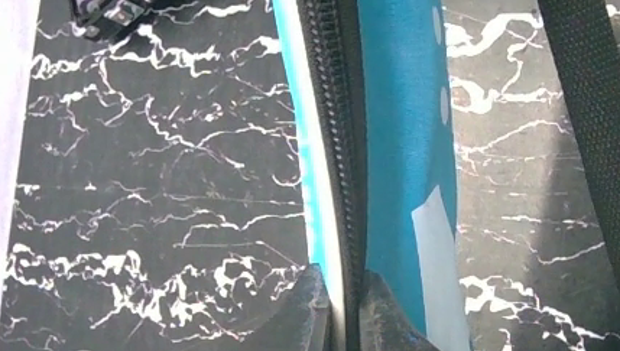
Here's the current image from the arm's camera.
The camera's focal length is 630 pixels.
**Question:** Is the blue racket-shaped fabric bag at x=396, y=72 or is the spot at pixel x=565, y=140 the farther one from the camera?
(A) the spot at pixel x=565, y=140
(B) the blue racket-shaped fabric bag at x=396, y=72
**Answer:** (A)

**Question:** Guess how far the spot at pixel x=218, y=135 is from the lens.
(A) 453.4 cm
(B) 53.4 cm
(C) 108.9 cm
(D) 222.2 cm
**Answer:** (B)

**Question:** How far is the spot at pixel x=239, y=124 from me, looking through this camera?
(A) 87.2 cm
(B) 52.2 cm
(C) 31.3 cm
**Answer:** (B)

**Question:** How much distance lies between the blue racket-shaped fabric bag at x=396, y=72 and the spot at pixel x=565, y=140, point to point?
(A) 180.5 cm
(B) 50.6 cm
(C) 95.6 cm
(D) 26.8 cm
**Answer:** (D)

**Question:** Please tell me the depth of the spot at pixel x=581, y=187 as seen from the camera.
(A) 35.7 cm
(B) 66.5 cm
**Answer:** (A)

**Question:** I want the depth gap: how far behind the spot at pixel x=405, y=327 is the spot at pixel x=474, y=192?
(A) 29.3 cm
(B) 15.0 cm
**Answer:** (A)

